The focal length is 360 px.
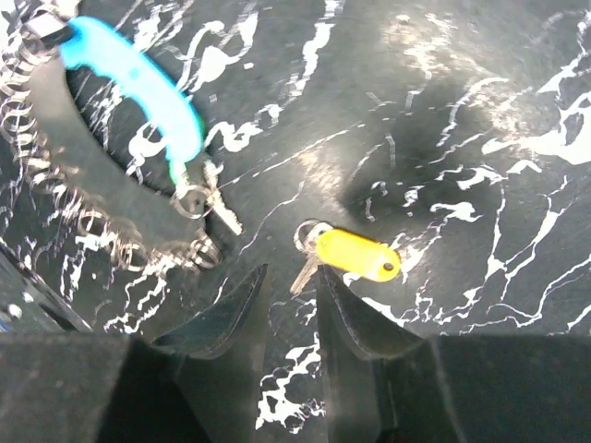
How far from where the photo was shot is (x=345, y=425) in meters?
0.07

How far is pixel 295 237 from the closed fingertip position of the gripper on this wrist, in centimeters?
7.5

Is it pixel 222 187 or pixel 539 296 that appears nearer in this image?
pixel 539 296

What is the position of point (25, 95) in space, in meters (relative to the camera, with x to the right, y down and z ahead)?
(-0.197, -0.094, 0.260)

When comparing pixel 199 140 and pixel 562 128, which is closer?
pixel 562 128

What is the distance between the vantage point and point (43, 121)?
261mm

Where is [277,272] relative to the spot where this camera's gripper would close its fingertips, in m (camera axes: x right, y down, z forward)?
(-0.011, 0.011, 0.087)

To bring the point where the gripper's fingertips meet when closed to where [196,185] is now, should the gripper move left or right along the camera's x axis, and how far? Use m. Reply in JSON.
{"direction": "left", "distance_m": 0.061}

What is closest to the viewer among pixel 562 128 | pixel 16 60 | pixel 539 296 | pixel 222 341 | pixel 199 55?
pixel 222 341

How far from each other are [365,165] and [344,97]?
37mm

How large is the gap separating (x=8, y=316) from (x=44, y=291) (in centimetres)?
7.2

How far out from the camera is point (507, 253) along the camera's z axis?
186 mm

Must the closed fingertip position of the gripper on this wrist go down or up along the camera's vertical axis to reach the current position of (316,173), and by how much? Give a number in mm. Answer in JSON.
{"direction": "up", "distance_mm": 49}

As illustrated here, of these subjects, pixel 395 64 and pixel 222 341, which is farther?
pixel 395 64

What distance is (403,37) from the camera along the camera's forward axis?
6.74 inches

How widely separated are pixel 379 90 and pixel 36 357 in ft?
0.60

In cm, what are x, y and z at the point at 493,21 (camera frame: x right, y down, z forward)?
(8.7, -9.0, 15.8)

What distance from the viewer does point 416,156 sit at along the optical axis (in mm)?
186

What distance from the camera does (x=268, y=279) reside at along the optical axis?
240mm

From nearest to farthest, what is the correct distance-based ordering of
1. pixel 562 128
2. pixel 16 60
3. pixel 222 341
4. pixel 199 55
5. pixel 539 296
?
pixel 222 341 → pixel 562 128 → pixel 539 296 → pixel 199 55 → pixel 16 60

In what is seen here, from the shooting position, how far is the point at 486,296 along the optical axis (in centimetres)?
19.6

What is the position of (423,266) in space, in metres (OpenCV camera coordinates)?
(0.071, 0.023, 0.202)

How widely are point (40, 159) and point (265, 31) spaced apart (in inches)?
8.09

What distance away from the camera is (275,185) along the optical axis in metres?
0.22

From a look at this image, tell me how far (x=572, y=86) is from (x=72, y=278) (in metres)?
0.36

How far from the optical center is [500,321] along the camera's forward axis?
0.20 metres

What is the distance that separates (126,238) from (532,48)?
0.886 feet
